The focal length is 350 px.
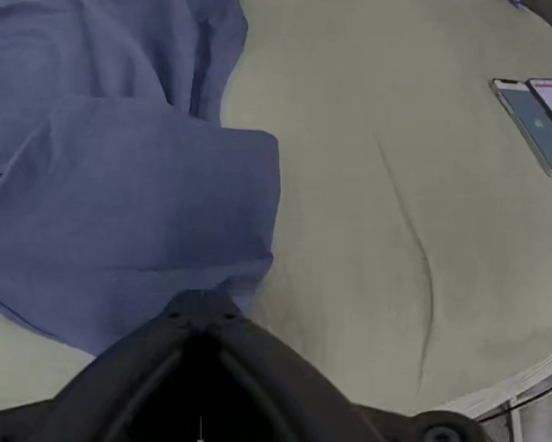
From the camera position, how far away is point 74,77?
0.811 feet

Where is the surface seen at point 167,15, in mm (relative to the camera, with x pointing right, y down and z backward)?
(-105, -203, -298)

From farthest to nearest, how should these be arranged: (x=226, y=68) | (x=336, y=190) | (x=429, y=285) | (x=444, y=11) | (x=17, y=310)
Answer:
(x=444, y=11) > (x=226, y=68) > (x=336, y=190) > (x=429, y=285) > (x=17, y=310)

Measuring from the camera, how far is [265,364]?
0.078 m

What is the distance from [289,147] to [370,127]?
0.252ft

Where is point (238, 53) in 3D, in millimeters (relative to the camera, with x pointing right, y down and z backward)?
(-32, -155, -303)

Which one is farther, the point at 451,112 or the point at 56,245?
the point at 451,112

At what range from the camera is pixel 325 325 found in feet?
0.637

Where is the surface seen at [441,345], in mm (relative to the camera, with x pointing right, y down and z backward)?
(102, 79, -199)

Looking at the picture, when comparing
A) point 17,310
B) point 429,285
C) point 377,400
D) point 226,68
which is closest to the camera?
point 17,310

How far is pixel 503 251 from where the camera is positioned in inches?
9.45

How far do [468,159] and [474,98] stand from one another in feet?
0.333

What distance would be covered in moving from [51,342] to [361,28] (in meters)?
0.424

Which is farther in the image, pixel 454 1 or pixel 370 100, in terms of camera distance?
pixel 454 1

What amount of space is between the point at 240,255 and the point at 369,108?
0.184m

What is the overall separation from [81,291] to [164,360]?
0.341 feet

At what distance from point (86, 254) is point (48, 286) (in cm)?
2.7

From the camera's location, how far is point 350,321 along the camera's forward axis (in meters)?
0.198

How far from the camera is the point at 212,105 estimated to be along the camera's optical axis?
263 millimetres

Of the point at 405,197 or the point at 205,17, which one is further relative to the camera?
the point at 205,17

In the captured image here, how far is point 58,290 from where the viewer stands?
15.3 cm

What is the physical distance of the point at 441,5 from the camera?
454 mm

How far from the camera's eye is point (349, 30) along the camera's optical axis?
0.365 metres
